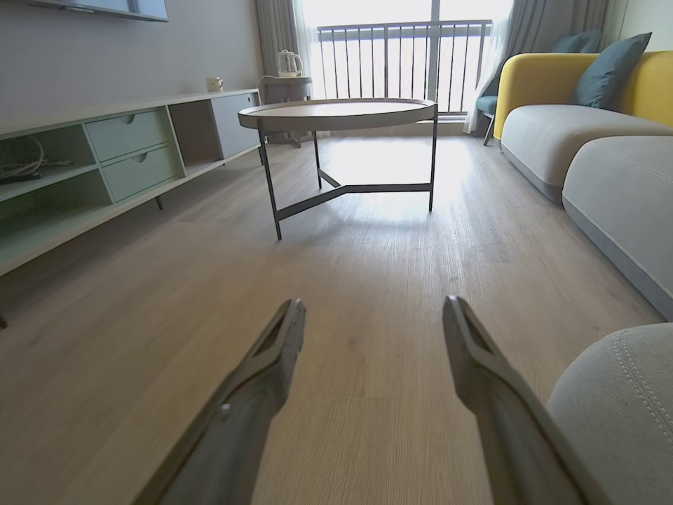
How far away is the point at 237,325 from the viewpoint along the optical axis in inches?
37.58

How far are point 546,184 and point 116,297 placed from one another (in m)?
1.69

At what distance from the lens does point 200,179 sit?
2.38 m

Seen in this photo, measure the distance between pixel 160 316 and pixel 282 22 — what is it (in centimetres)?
278.9

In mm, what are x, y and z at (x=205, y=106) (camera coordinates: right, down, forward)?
(-694, -780, 1916)

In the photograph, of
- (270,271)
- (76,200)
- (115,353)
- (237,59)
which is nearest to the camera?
(115,353)

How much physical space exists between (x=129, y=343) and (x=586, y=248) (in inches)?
55.53

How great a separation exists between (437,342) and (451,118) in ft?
9.64

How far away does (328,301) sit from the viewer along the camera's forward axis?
3.311ft

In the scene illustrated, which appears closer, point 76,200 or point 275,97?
point 76,200

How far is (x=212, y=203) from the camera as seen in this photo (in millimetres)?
1893

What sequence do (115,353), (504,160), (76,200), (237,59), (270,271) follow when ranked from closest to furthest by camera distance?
(115,353), (270,271), (76,200), (504,160), (237,59)

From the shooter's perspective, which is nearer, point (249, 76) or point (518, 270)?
point (518, 270)

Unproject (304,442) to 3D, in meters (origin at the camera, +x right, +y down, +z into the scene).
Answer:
(-0.056, 0.340, 0.629)

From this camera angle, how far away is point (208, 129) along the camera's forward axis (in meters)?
1.97

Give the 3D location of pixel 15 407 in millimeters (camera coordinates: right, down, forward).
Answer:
(-691, 335, 783)

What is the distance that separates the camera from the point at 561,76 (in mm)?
2026

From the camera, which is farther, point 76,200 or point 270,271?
point 76,200

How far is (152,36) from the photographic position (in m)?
1.91

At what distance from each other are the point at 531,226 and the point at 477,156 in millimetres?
1182

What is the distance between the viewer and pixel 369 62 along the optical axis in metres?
3.21

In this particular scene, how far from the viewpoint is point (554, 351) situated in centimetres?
73.3

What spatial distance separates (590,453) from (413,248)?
0.96 meters
